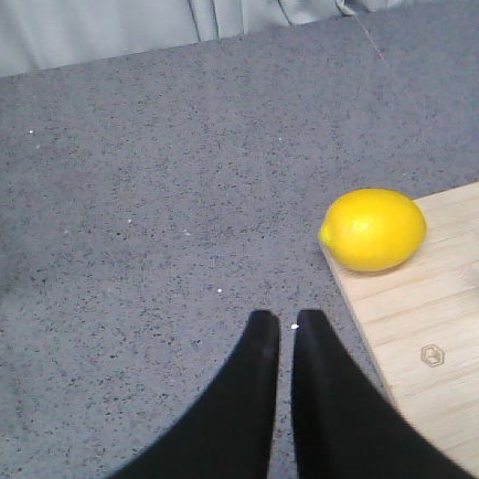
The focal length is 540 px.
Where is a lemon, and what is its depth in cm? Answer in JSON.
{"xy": [372, 230], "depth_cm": 40.5}
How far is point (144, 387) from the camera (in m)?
0.414
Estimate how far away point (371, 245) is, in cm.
40.6
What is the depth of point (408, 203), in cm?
43.0
